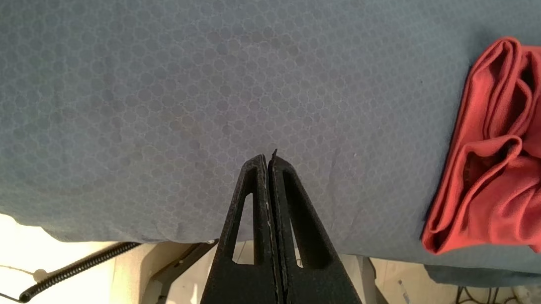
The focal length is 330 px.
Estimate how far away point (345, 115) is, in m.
0.230
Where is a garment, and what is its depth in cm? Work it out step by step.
Pixel: (501, 178)
Endpoints: (488, 46), (488, 244)
Apparent size = 244 - 46 = 198 px
True size ~ 16.8 cm
Distance from the camera = focal length * true size / apparent size = 330 * 16.8 / 198 = 28.0 cm
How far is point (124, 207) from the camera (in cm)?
21.2
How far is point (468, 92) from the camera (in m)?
0.253
